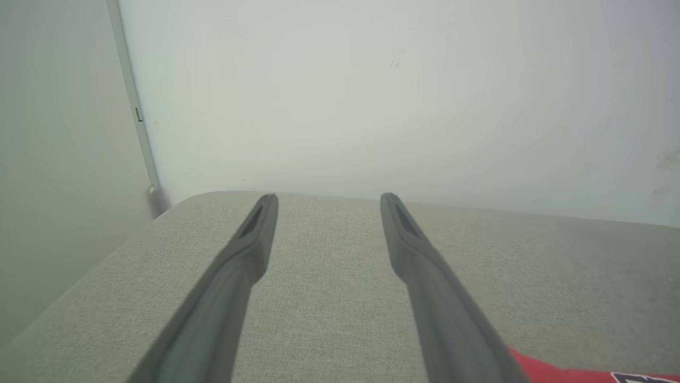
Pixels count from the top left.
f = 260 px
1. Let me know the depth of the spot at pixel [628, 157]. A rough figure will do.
The depth is 61 cm.
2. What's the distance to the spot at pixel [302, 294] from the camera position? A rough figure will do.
Somewhere near 28 cm.
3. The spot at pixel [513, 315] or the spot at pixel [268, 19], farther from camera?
The spot at pixel [268, 19] lies farther out.
